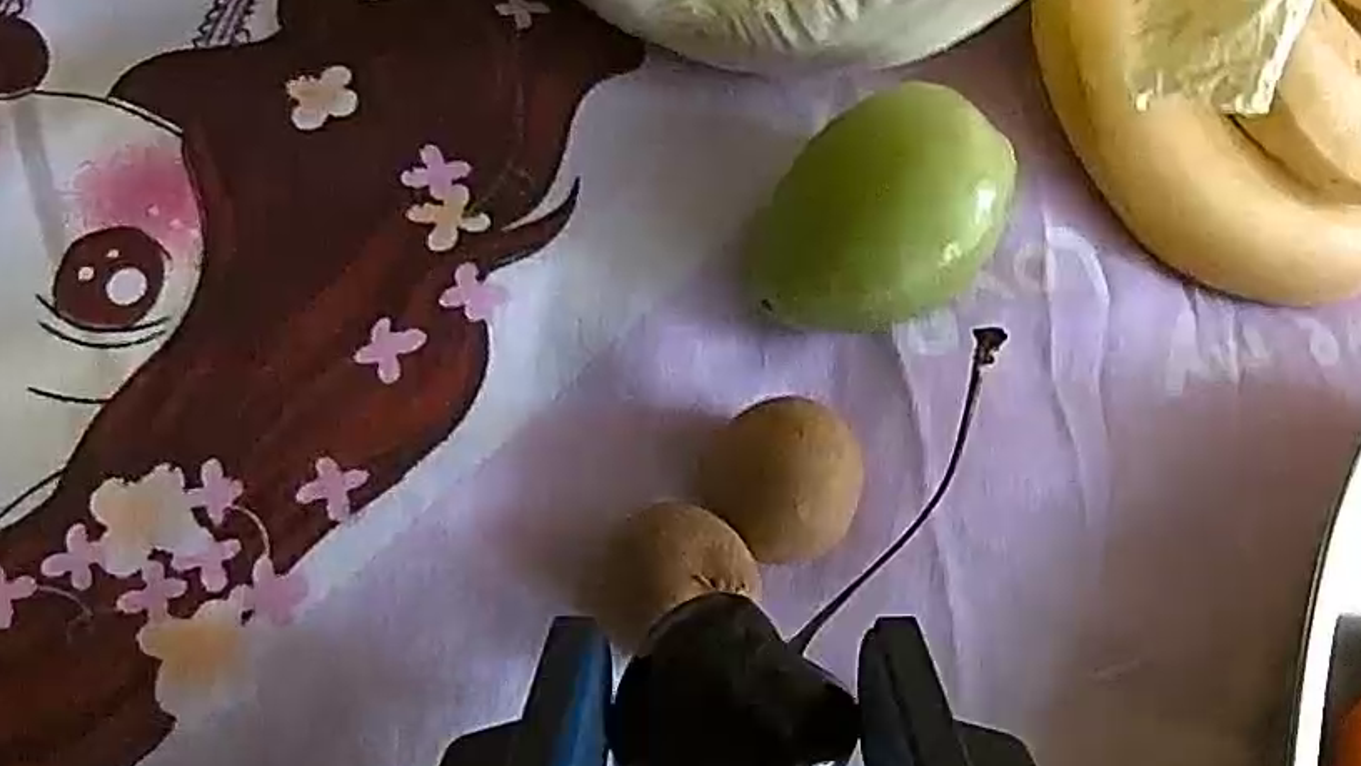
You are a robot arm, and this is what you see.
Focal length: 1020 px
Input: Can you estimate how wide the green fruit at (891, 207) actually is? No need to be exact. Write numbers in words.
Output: thirty-seven millimetres
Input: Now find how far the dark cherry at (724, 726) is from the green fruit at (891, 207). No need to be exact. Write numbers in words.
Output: ninety-one millimetres
